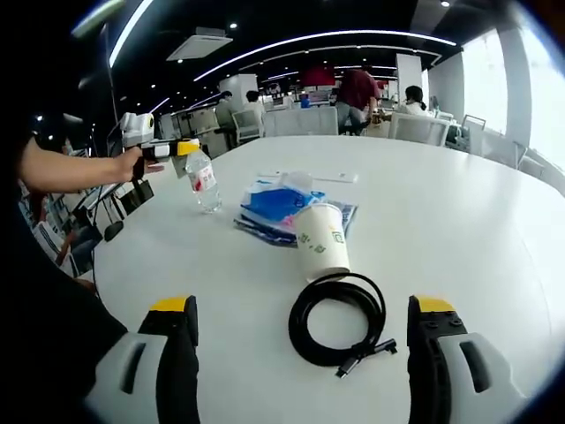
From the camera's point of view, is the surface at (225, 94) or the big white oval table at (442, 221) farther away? The surface at (225, 94).
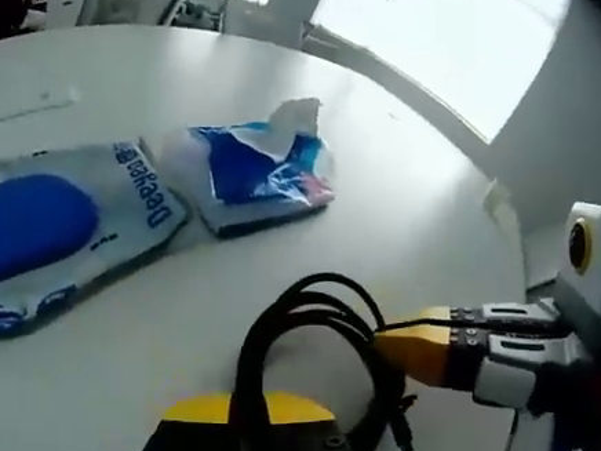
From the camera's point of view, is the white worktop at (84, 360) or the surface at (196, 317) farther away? The surface at (196, 317).
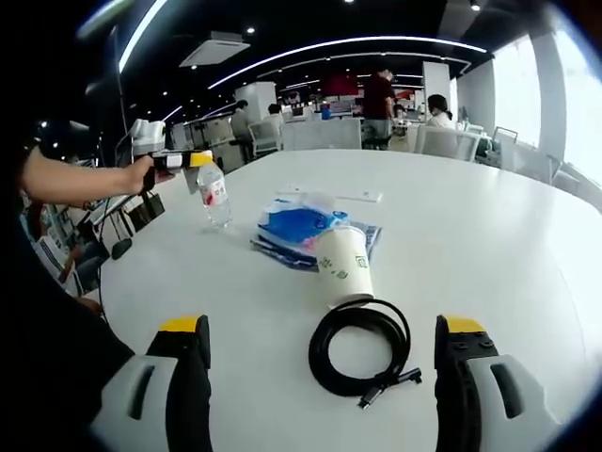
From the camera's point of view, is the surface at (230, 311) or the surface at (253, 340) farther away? The surface at (230, 311).
